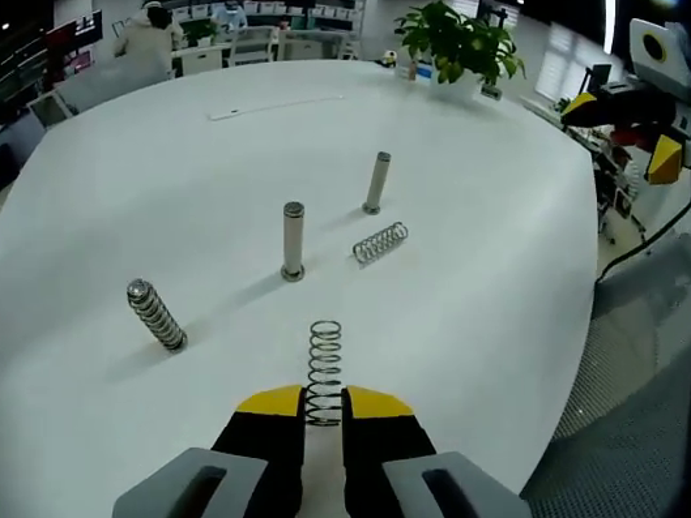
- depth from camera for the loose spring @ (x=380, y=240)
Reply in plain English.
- About 223 mm.
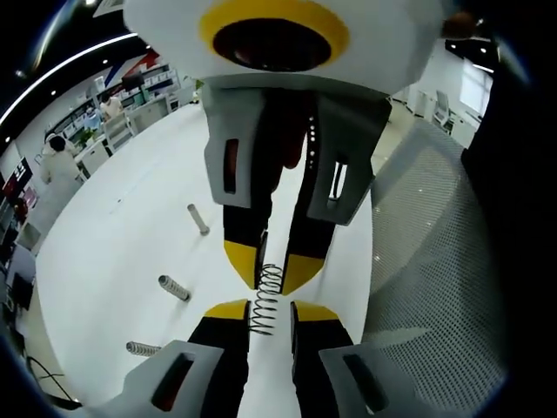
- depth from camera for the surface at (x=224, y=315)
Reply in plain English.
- About 81 mm.
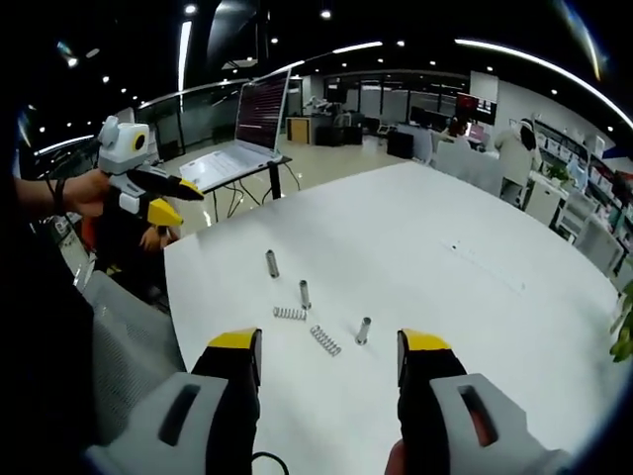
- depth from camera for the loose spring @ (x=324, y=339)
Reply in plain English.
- About 279 mm.
